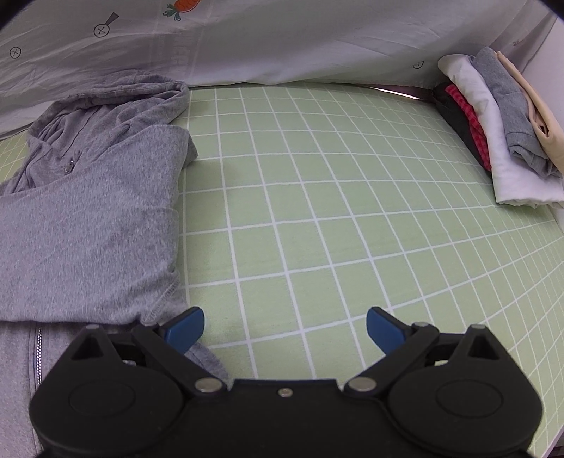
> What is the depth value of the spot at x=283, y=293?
19.3 centimeters
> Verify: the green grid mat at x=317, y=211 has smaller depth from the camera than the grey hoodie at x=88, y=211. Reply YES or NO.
NO
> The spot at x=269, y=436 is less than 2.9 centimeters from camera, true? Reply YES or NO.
NO
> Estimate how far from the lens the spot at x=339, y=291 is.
20.1 centimeters
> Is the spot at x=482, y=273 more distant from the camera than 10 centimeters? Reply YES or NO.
YES
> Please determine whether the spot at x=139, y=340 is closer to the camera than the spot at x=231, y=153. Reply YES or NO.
YES
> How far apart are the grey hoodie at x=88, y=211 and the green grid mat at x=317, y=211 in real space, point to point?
20.5 centimeters
